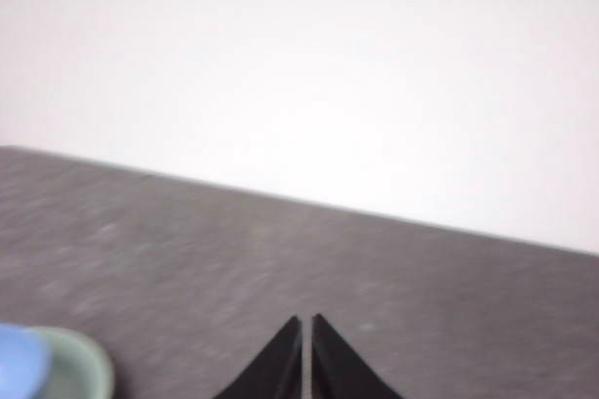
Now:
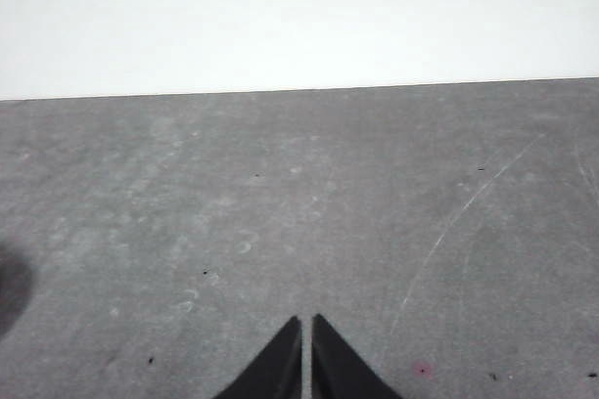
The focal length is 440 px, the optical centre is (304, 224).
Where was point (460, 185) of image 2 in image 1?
[522, 390]
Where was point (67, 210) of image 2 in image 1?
[170, 323]
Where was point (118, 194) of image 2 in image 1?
[213, 313]
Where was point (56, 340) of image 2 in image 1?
out of view
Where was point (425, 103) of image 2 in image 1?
[506, 264]
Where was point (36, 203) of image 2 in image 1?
[147, 307]
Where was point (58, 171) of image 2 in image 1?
[168, 271]
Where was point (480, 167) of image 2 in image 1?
[545, 371]
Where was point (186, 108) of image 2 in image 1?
[283, 216]
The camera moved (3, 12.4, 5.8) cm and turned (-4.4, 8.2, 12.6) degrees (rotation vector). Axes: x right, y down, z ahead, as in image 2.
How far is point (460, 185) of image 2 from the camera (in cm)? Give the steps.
In image 1: (522, 390)
Lens distortion: small
Without the rotation = (522, 390) rotated by (4.4, -8.2, -12.6) degrees = (469, 304)
Disparity in y = 304 − 185 = 119 px
Pixels from centre = 304 − 224 = 80 px
Depth = (focal length × move down − pixels from centre × move ahead) ÷ disparity = (440 × 12.4 − 80 × 5.8) ÷ 119 = (5456 − 464) ÷ 119 = 4992 ÷ 119 = 41.9 cm
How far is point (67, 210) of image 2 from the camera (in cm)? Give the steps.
In image 1: (170, 323)
Lens distortion: small
Without the rotation = (170, 323) rotated by (4.4, -8.2, -12.6) degrees = (124, 327)
Disparity in y = 327 − 210 = 117 px
Pixels from centre = 327 − 224 = 103 px
Depth = (focal length × move down − pixels from centre × move ahead) ÷ disparity = (440 × 12.4 − 103 × 5.8) ÷ 117 = (5456 − 597.4) ÷ 117 = 4858.6 ÷ 117 = 41.5 cm
